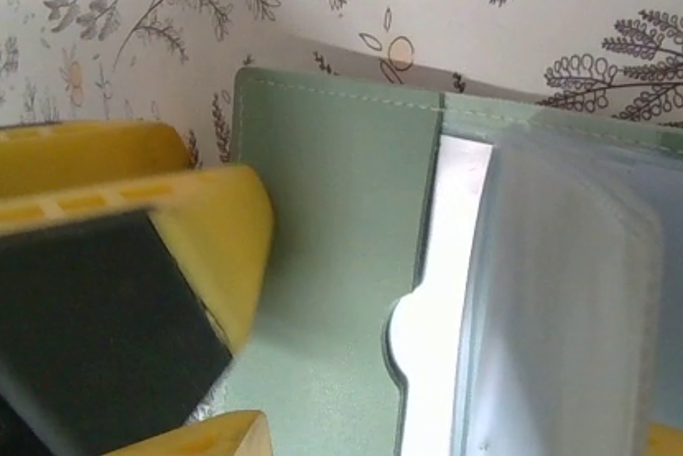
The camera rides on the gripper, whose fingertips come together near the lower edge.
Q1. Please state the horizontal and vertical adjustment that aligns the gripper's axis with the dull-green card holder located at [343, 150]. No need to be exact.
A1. left: 1 cm; up: 2 cm

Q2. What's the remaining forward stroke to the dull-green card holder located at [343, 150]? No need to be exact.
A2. about 6 cm

